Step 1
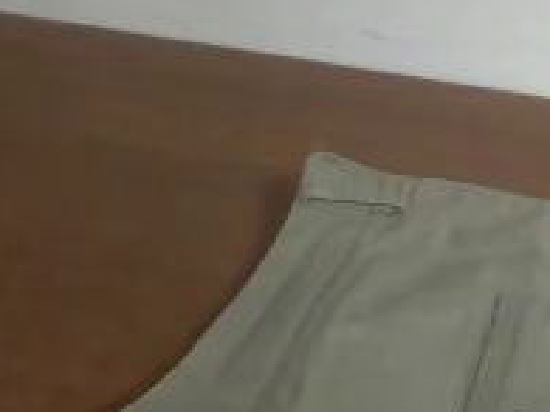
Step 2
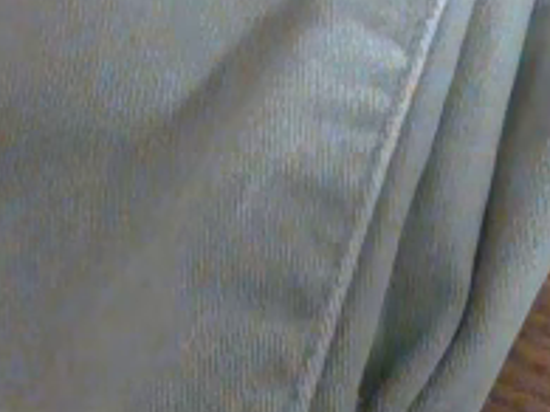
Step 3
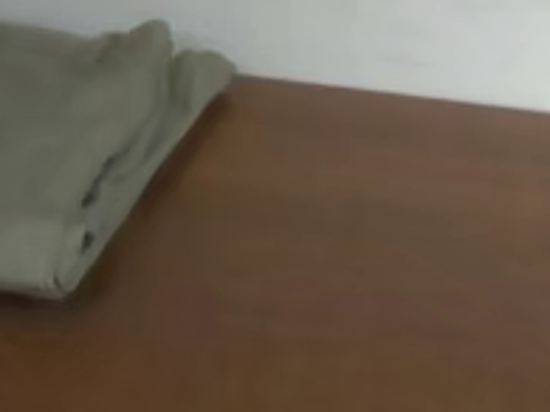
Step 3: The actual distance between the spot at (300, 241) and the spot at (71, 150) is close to 5 in.
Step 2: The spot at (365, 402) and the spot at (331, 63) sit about 2 in from each other.
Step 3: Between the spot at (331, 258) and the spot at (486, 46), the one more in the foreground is the spot at (331, 258).
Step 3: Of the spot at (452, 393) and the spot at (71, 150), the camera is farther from the spot at (71, 150).
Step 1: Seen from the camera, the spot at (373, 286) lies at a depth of 16 in.
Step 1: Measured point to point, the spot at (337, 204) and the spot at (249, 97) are 5 in apart.
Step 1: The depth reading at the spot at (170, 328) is 15 in.
